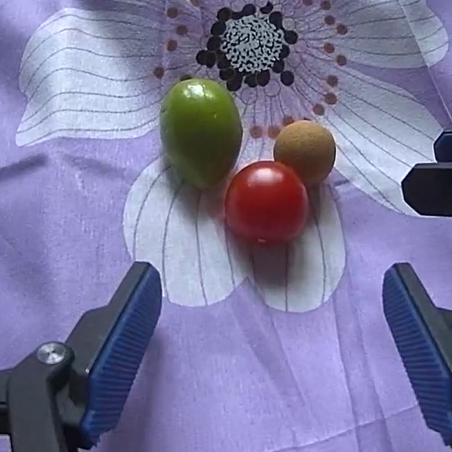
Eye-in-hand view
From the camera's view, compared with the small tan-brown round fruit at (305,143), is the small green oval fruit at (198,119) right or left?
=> left
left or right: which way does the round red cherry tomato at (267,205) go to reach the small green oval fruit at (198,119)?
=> left
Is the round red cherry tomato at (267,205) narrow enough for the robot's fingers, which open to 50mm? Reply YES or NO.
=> YES
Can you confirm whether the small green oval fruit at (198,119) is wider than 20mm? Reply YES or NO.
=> YES
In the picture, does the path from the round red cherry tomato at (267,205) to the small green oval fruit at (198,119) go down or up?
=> up
